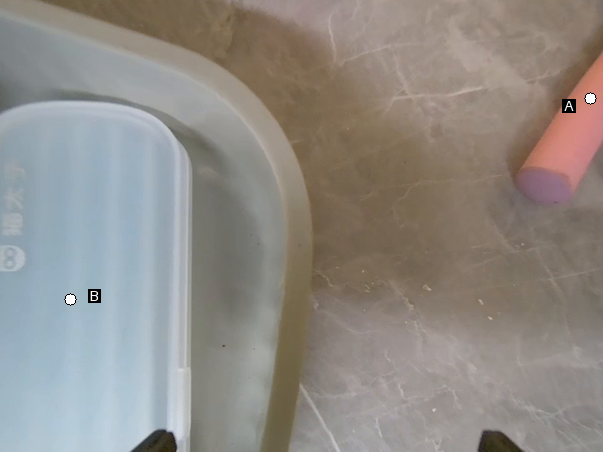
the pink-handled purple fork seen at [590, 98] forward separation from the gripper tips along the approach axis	0.110m
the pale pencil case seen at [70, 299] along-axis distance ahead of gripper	0.041m
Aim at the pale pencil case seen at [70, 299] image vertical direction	up
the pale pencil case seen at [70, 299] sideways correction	left by 0.096m
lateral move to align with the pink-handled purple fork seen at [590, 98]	right by 0.127m
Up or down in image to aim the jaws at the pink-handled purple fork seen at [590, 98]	up
